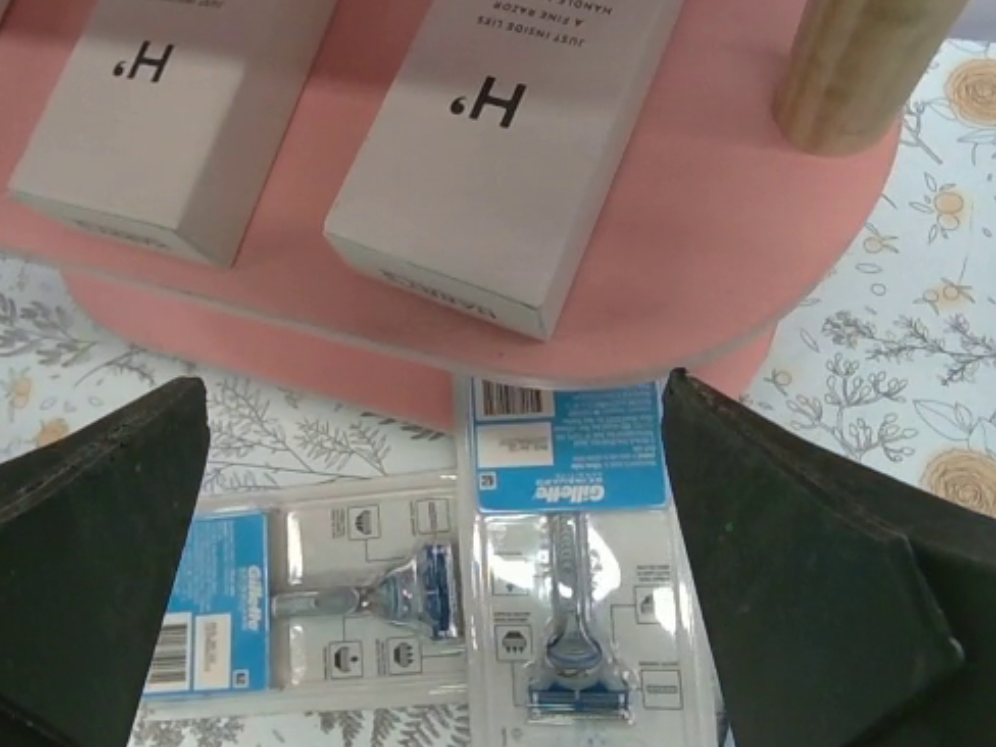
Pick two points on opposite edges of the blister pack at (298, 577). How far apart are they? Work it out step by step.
Physical size ~ 10.1 cm
Edge pixels: (294, 490), (306, 708)
Size in pixels = sqrt((306 - 294)**2 + (708 - 490)**2) = 218 px
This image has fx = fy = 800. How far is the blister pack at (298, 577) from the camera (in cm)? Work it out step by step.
Distance = focal length * physical size / size in pixels = 800 * 10.1 / 218 = 37.1 cm
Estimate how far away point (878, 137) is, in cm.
20.1
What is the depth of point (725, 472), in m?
0.117
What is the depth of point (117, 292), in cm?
43.6
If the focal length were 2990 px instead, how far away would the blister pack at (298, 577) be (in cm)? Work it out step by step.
Distance = focal length * physical size / size in pixels = 2990 * 10.1 / 218 = 138.5 cm
